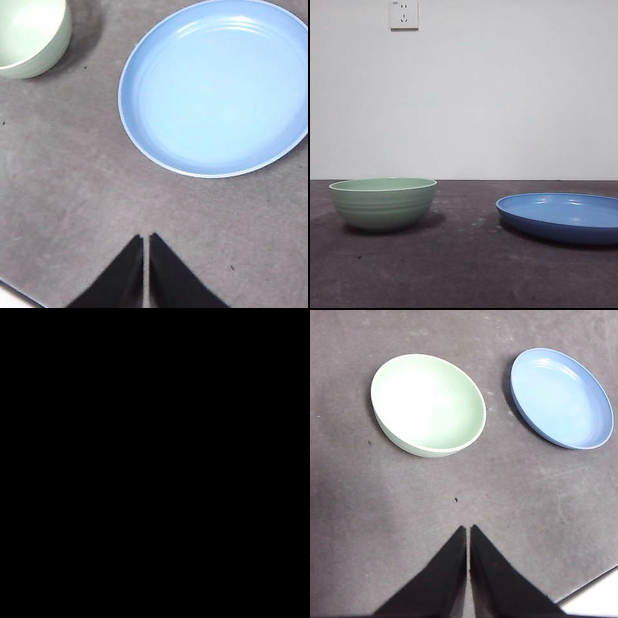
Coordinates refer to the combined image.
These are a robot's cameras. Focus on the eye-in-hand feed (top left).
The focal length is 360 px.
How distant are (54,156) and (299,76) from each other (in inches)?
10.61

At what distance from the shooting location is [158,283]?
0.306ft

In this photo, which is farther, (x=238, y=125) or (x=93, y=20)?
(x=93, y=20)

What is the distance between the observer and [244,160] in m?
0.334

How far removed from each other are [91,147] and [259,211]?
18.7 centimetres

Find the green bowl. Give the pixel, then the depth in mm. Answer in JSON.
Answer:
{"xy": [18, 25], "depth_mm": 470}

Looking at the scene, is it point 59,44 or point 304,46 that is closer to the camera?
point 304,46

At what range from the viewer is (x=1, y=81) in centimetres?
46.8

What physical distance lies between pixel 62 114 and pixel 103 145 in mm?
71

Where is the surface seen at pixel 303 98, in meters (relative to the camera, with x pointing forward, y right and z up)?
(0.345, 0.141, 0.053)

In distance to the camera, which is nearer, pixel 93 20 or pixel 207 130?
pixel 207 130

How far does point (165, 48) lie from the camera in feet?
1.327

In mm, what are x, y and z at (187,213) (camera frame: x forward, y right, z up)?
(339, 32, -56)

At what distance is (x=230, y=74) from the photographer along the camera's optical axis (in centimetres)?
38.0

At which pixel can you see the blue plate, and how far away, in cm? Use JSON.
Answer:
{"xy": [223, 85], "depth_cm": 37.7}

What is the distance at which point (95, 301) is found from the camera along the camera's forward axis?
79 millimetres

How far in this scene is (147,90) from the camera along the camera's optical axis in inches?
15.46

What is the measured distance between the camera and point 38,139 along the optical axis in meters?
0.416

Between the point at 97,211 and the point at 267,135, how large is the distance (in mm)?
183
